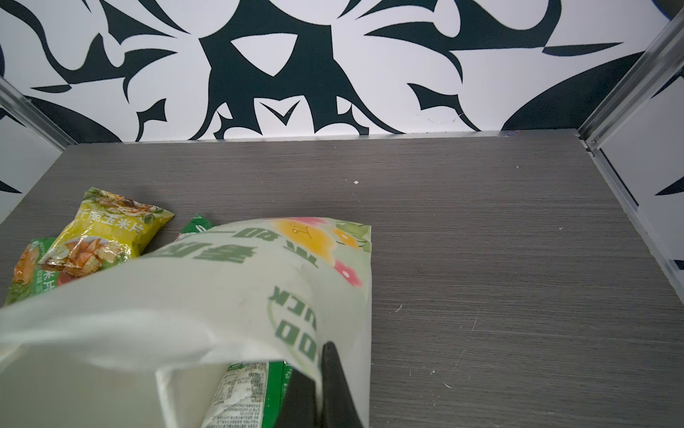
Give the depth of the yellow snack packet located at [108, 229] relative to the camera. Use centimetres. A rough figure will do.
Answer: 36 cm
